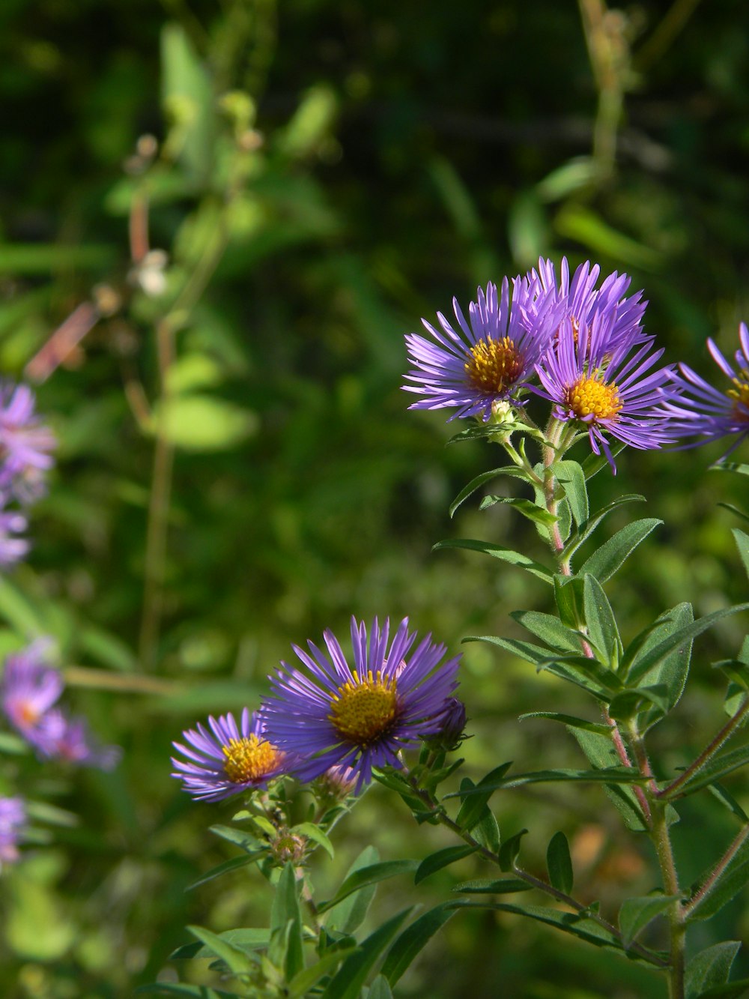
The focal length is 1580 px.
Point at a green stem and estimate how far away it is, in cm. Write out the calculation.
Position in the image: (529, 876)
Endpoints: (409, 782), (666, 966)
Apparent size = sqrt((666 - 409)^2 + (966 - 782)^2) = 316 px
Real size ≈ 6.1 cm
Distance from the camera = focal length * real size / apparent size = 1580 * 6.1 / 316 = 30.5 cm
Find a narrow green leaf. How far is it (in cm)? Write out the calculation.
Position in the image: (499, 554)
Endpoints: (437, 542), (553, 572)
Apparent size = sqrt((553 - 437)^2 + (572 - 542)^2) = 120 px
Real size ≈ 2.3 cm
Distance from the camera = focal length * real size / apparent size = 1580 * 2.3 / 120 = 30.3 cm
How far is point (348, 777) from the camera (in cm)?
31.4
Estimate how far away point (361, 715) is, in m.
0.311
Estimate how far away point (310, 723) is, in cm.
31.9
